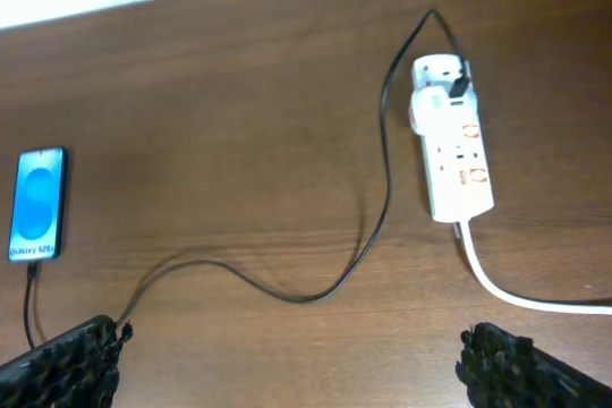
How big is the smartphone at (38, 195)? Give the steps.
Physical size ~ 15.8 cm
Opposite edges: (33, 259), (42, 149)
Size in pixels = sqrt((42 - 33)**2 + (259 - 149)**2) = 110 px
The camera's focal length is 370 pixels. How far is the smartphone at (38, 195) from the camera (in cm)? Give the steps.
Depth = focal length * physical size / size in pixels = 370 * 15.8 / 110 = 53.1 cm
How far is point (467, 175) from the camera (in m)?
0.422
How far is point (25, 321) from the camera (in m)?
0.479
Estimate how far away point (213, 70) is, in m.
0.532
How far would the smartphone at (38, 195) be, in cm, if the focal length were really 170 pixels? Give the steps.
Depth = focal length * physical size / size in pixels = 170 * 15.8 / 110 = 24.4 cm
